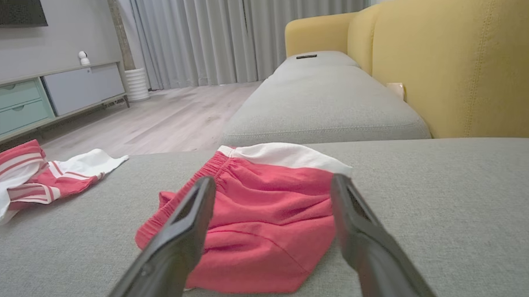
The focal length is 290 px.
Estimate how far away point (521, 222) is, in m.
0.27
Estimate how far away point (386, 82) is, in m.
1.26
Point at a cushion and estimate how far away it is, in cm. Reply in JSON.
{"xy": [506, 211], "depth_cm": 28.0}
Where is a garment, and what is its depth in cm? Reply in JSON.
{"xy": [272, 224], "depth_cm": 22.7}
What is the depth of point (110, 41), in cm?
343.6
